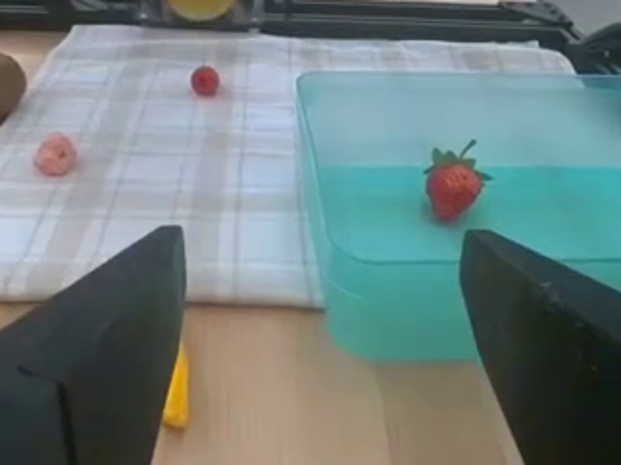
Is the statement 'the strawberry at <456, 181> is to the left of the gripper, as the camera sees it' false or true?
False
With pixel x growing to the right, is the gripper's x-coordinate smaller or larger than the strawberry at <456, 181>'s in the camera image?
Smaller
